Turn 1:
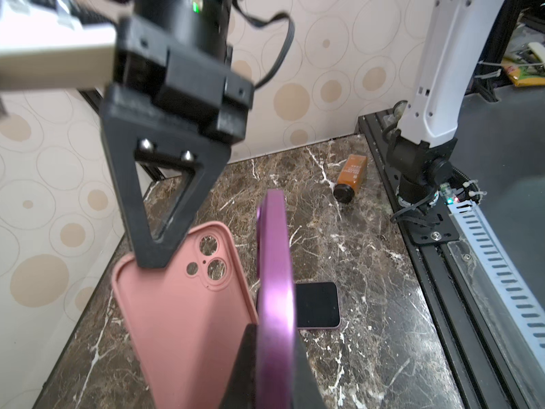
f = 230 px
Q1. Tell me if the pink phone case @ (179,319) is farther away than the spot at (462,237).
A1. no

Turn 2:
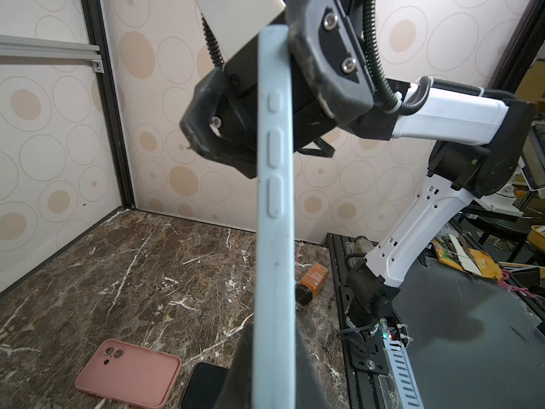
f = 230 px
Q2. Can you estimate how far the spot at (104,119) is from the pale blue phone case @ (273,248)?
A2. 33.3 in

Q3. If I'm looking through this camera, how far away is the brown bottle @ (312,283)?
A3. 21.4 in

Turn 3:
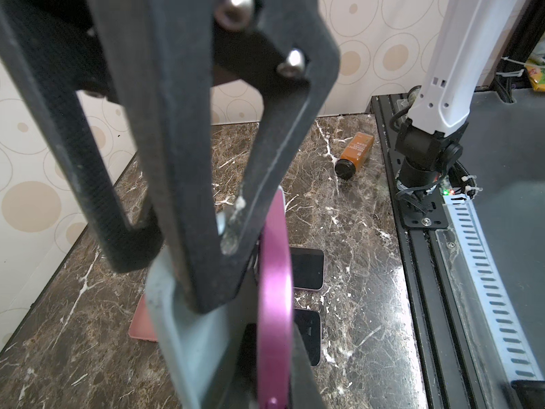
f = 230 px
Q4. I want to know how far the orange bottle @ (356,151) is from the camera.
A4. 19.2 in

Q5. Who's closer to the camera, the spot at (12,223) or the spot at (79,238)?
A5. the spot at (12,223)

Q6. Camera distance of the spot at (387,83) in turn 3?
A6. 24.9 in

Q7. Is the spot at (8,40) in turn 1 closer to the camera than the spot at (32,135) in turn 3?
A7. yes

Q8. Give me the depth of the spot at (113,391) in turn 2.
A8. 14.1 in

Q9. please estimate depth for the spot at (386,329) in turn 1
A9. 13.5 in

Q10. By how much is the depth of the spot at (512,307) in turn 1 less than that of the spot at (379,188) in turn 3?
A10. 6.5 in

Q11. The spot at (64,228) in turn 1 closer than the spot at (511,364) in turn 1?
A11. no

